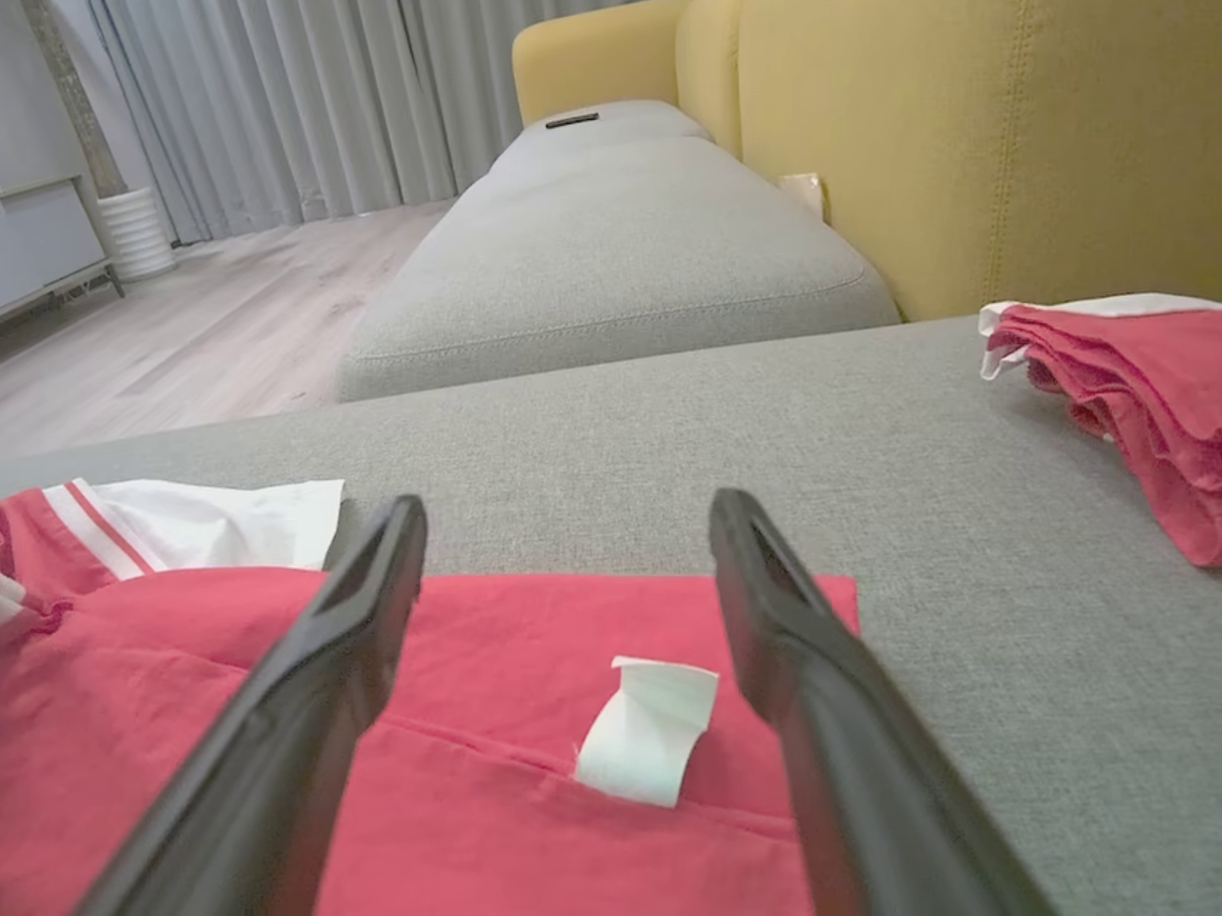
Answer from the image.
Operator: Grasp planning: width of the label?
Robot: 0.024m
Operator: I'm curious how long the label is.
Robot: 0.033m
